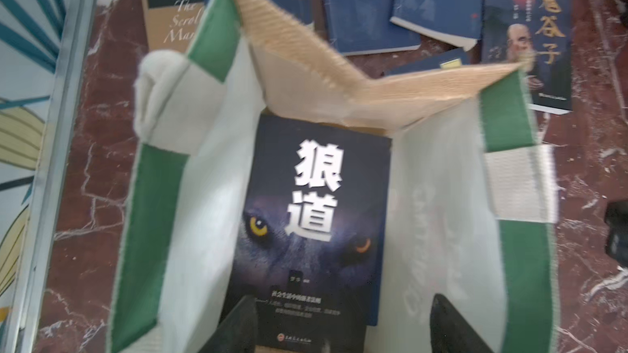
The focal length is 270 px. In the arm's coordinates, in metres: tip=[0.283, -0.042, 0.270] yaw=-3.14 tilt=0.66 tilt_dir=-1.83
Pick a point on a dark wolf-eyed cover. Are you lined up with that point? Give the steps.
Dark wolf-eyed cover: at (312, 213)
Going straight down, the gripper lands at: (305, 236)
Error right in the picture: about 0.007 m
Error up in the picture: about 0.022 m
Picture right, in the arm's axes = (cos(yaw), sin(yaw)) = (cos(-3.14), sin(-3.14)) = (-1.000, -0.002)
Picture up, in the arm's axes = (-sin(yaw), cos(yaw)) = (0.002, -1.000)
Move = error right * picture right + error up * picture up = 0.007 * (-1.000, -0.002) + 0.022 * (0.002, -1.000) = (-0.007, -0.022) m
New position = tip + move = (0.283, -0.042) + (-0.007, -0.022) = (0.276, -0.064) m
Distance to move = sqrt((-0.007)^2 + (-0.022)^2) = 0.023 m
Lined up (within 0.02 m)? 0.023 >= 0.02, so no
